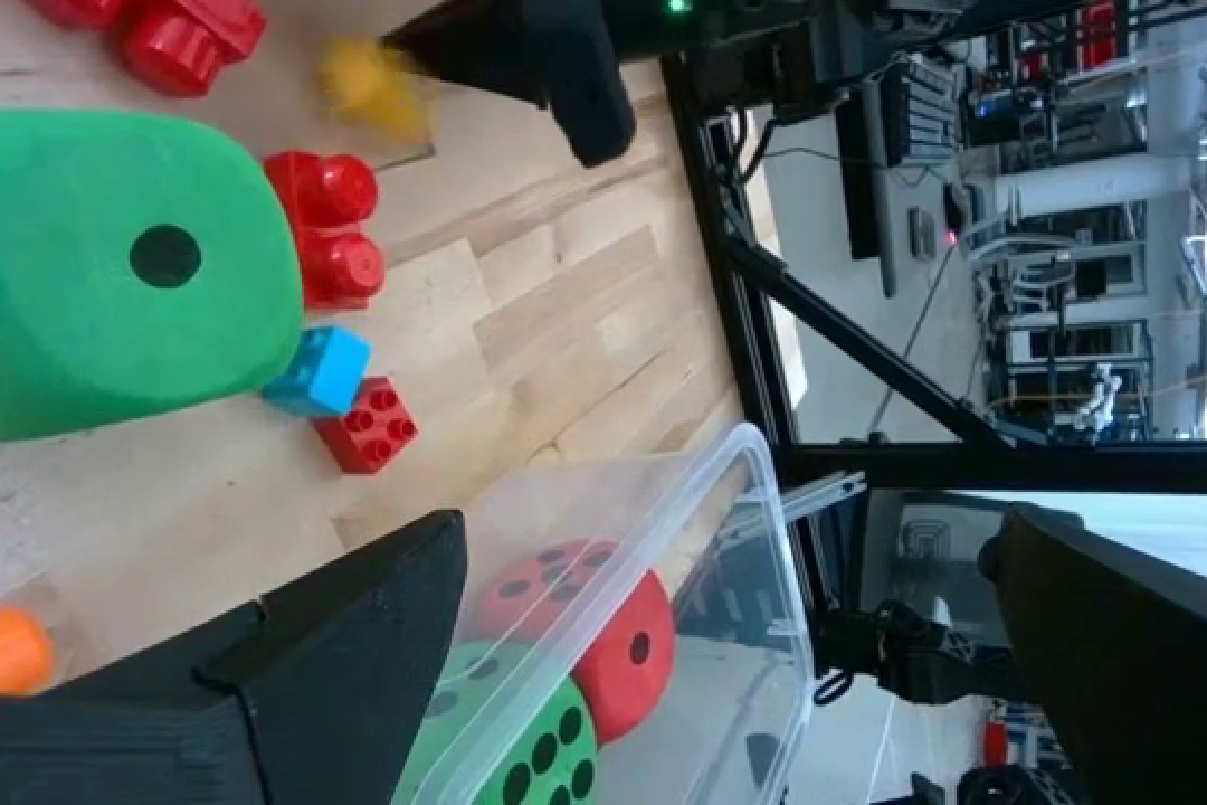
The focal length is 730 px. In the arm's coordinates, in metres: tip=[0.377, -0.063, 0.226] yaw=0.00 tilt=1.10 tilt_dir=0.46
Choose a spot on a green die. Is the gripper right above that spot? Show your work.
Green die: pixel (121, 278)
Going straight down, the gripper lands at: (42, 492)
Error right in the image ≈ -0.014 m, ignoring height (the point only appears right of the landing spot because of the viewpoint)
Error up in the image ≈ 0.057 m
Image right, in the arm's axes = (cos(yaw), sin(yaw)) = (cos(0.00), sin(0.00)) = (1.000, 0.000)
Image up, in the arm's axes = (-sin(yaw), cos(yaw)) = (0.000, 1.000)
Move = error right × image right + error up × image up = -0.014 × (1.000, 0.000) + 0.057 × (0.000, 1.000) = (-0.014, 0.057) m
New position = tip + move = (0.377, -0.063) + (-0.014, 0.057) = (0.363, -0.006) m
Length of the move = √((-0.014)² + 0.057²) = 0.059 m
Lined up (within 0.02 m)? 0.059 ≥ 0.02, so no
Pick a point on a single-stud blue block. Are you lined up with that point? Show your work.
Single-stud blue block: pixel (314, 390)
Going straight down, the gripper lands at: (42, 492)
Error right in the image ≈ 0.073 m
Error up in the image ≈ 0.037 m
Image right, in the arm's axes = (cos(yaw), sin(yaw)) = (cos(0.00), sin(0.00)) = (1.000, 0.000)
Image up, in the arm's axes = (-sin(yaw), cos(yaw)) = (0.000, 1.000)
Move = error right × image right + error up × image up = 0.073 × (1.000, 0.000) + 0.037 × (0.000, 1.000) = (0.073, 0.037) m
New position = tip + move = (0.377, -0.063) + (0.073, 0.037) = (0.450, -0.026) m
Length of the move = √(0.073² + 0.037²) = 0.082 m
Lined up (within 0.02 m)? 0.082 ≥ 0.02, so no
